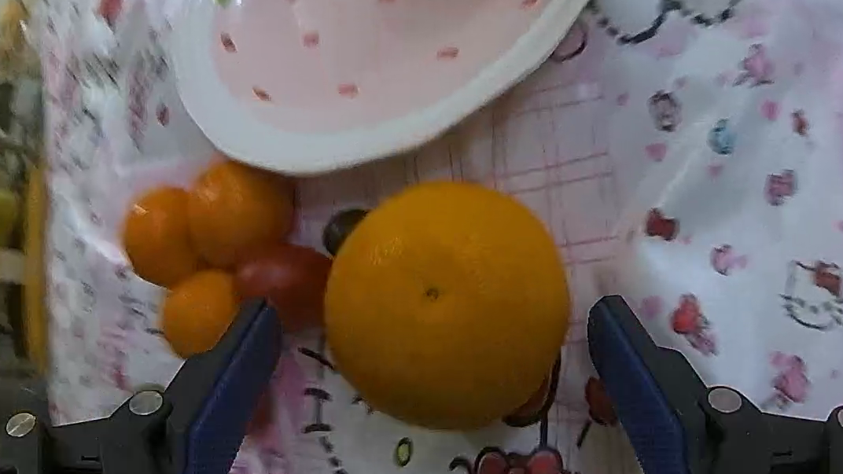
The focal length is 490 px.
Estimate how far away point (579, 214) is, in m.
0.127
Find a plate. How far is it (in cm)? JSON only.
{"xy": [359, 31], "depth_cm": 18.3}
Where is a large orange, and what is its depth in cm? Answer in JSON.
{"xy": [447, 305], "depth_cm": 10.1}
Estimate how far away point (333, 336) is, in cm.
11.5
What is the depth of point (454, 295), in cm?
10.2
